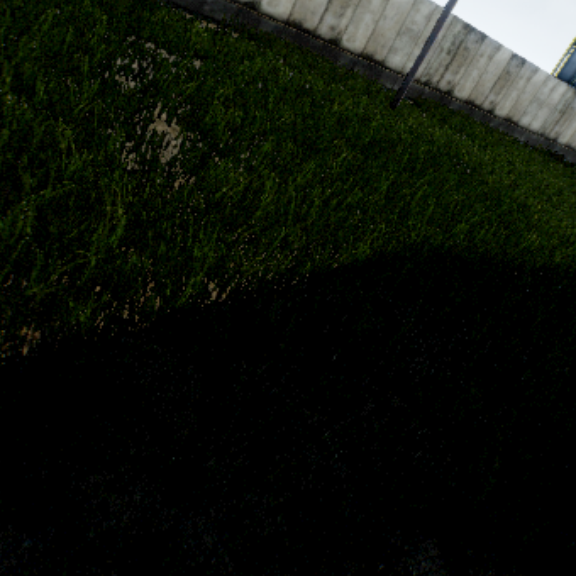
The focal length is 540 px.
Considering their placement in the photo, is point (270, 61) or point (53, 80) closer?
point (53, 80)

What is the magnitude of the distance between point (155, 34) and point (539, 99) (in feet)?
77.3

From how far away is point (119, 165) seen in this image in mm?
5315

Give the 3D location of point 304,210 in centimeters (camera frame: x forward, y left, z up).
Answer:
(660, -20, 99)

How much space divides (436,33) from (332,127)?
266 inches

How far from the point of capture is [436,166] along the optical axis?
495 inches

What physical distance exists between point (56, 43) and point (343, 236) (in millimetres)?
4941

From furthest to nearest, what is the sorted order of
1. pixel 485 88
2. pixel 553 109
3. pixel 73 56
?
pixel 553 109, pixel 485 88, pixel 73 56

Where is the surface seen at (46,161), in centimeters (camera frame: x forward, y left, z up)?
(442, 197, 106)

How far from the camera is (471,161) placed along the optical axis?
49.7ft

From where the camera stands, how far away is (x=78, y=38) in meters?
8.21

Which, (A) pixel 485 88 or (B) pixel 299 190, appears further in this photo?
(A) pixel 485 88

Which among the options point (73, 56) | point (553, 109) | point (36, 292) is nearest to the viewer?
point (36, 292)

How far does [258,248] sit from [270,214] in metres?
0.60

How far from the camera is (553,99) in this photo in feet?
91.2

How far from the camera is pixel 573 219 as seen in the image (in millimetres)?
15288

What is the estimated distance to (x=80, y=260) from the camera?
3.61m

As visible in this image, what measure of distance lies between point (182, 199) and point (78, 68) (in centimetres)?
324

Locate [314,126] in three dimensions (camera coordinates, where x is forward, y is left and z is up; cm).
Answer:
(1030, -52, 322)

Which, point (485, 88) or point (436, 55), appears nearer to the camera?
point (436, 55)

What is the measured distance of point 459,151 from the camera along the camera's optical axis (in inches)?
634

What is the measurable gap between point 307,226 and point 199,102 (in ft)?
12.2

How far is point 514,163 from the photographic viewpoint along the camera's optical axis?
17864mm
